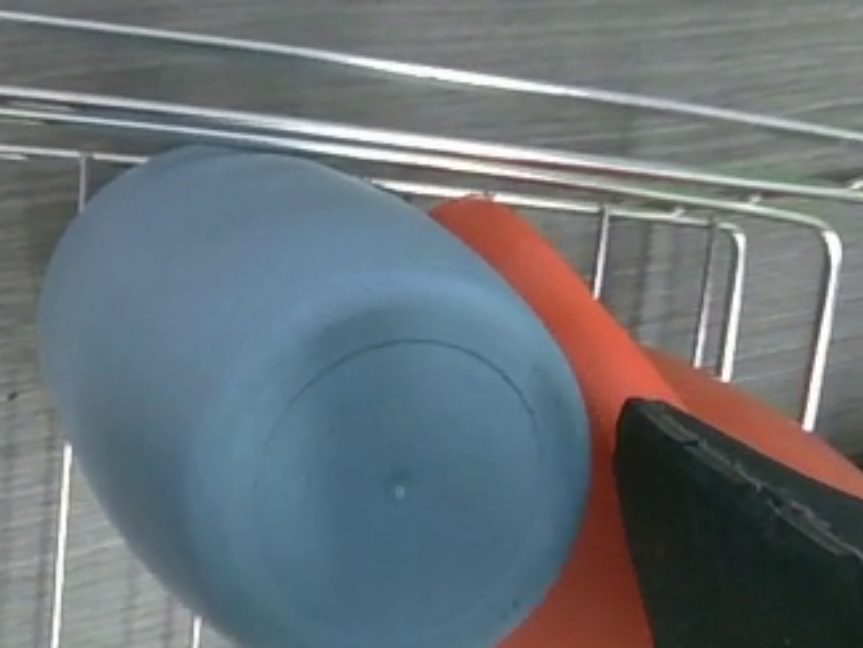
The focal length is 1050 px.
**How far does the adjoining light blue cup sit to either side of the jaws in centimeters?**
Right 0.2 cm.

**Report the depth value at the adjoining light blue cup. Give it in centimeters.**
11.7 cm.

